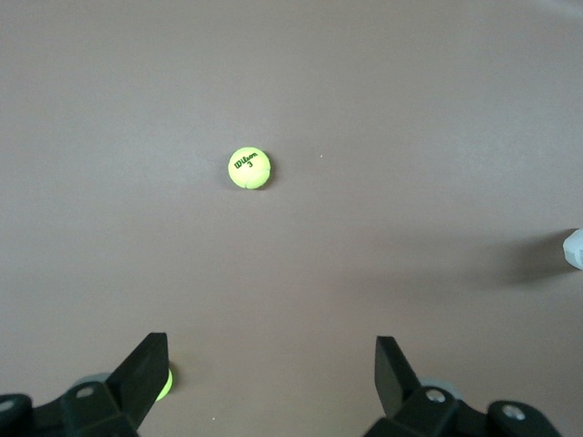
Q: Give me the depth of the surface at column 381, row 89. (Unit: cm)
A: approx. 60.0 cm
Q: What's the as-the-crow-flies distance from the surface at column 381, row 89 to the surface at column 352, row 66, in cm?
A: approx. 6.2 cm
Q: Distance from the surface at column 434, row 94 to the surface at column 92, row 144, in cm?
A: approx. 60.7 cm
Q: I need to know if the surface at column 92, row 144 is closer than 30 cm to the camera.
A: nope
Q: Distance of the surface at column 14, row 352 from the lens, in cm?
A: approx. 67.3 cm
